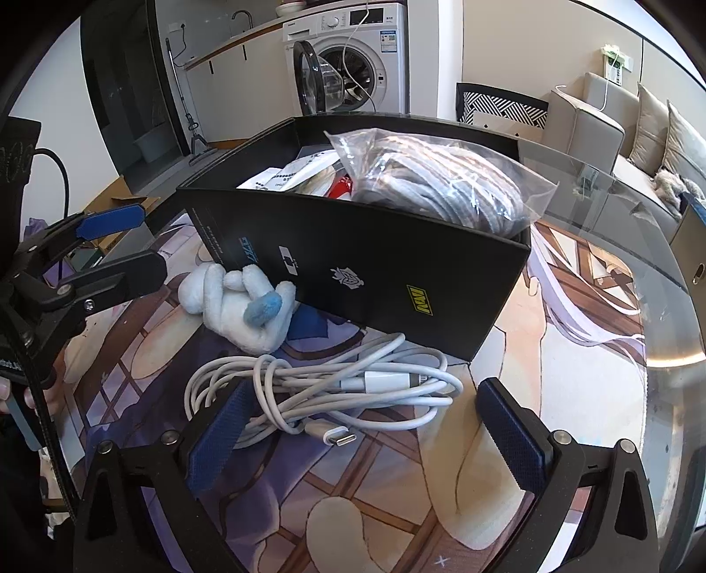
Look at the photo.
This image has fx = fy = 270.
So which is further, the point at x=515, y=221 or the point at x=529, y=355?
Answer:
Between the point at x=515, y=221 and the point at x=529, y=355, the greater distance from the camera belongs to the point at x=529, y=355.
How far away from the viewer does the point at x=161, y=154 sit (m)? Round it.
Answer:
From where the picture was taken, the point at x=161, y=154 is about 1.96 meters away.
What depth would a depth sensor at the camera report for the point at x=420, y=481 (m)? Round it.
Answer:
The point at x=420, y=481 is at a depth of 0.09 meters.
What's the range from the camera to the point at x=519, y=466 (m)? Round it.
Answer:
The point at x=519, y=466 is at a depth of 0.07 meters.
